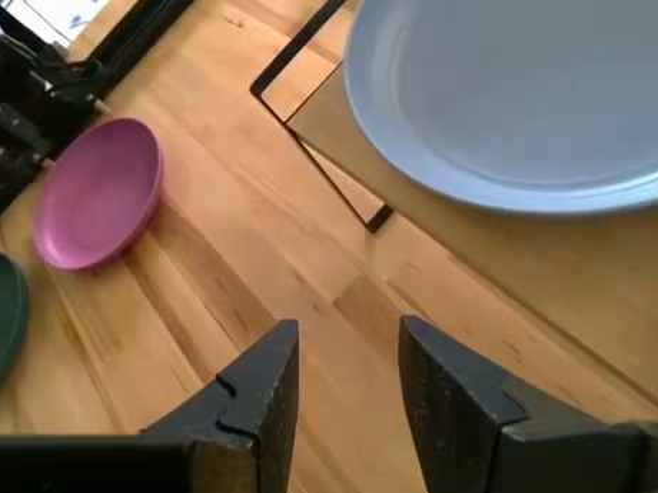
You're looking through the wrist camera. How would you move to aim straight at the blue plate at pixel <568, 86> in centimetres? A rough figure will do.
right 11 centimetres / up 6 centimetres

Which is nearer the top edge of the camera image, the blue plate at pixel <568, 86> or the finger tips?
the blue plate at pixel <568, 86>

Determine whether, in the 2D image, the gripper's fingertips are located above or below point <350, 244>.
below

